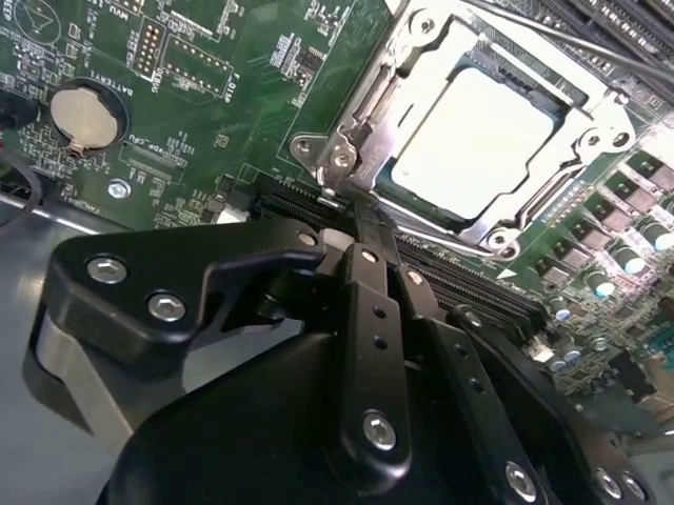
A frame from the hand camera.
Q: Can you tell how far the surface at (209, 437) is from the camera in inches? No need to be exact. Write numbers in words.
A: Two inches
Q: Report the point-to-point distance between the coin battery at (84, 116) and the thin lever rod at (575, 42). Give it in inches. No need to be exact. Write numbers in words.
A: Six inches
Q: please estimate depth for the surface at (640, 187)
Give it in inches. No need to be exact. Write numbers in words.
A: Six inches
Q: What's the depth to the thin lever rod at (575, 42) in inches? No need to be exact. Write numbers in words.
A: Five inches
